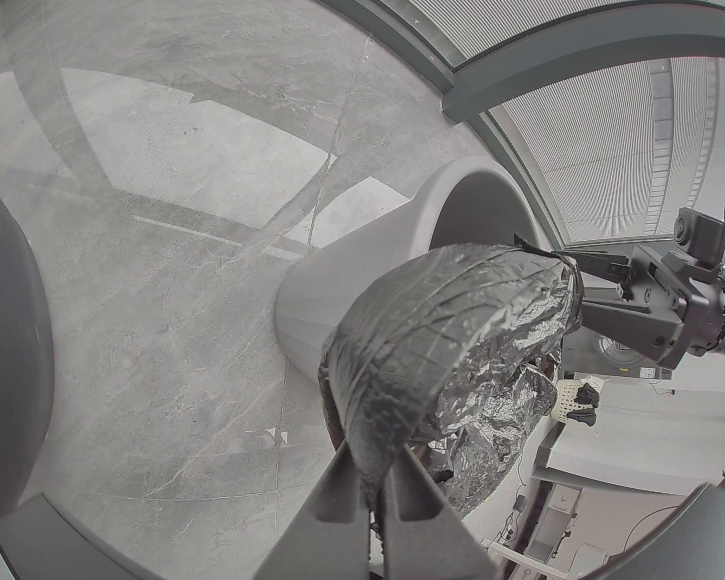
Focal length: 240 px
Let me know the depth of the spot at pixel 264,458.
Looking through the camera, the spot at pixel 264,458 is about 0.254m away.
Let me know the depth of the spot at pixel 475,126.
Looking through the camera, the spot at pixel 475,126 is about 0.634m away.
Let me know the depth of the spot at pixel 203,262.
Looking through the camera, the spot at pixel 203,262 is about 0.232m away.
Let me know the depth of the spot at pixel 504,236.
Looking through the camera, the spot at pixel 504,236 is about 0.187m away.
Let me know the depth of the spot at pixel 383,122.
Looking through the camera, the spot at pixel 383,122 is about 0.399m away.
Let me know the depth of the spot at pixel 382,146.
Looking through the camera, the spot at pixel 382,146 is about 0.393m away.
